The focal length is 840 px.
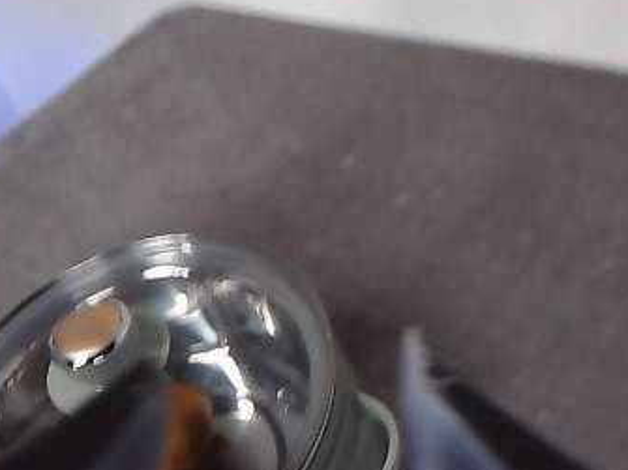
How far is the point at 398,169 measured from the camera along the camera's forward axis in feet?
2.518

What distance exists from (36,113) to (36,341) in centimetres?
53.5

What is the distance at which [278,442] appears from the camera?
561 millimetres

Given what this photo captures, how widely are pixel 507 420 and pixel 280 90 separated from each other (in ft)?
2.706

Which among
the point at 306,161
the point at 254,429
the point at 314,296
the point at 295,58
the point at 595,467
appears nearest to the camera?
the point at 314,296

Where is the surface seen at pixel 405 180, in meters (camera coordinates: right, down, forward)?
(0.082, -0.049, 0.753)

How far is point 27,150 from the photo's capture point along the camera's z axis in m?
0.946

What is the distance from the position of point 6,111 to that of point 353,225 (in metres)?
1.017

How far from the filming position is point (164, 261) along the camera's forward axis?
0.545 m

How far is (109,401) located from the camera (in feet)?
0.354

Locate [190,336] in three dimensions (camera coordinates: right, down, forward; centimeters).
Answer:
(-8.4, 6.9, 57.3)

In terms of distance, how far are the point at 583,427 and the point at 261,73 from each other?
1.797 feet

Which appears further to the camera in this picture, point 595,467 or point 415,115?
point 415,115

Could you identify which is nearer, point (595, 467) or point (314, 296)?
point (314, 296)

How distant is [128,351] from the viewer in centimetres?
43.9

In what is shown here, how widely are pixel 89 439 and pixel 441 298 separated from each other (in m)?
0.566

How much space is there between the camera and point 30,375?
1.749 feet

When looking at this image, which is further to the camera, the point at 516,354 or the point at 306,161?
the point at 306,161

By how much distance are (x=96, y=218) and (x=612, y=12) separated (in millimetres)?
516

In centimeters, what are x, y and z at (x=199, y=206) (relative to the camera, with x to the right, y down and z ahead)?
(-10.9, -2.7, 79.9)

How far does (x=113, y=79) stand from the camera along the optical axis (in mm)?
1015

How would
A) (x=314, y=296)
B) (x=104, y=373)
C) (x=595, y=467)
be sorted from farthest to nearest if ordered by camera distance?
(x=595, y=467) → (x=314, y=296) → (x=104, y=373)

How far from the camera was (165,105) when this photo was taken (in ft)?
3.094
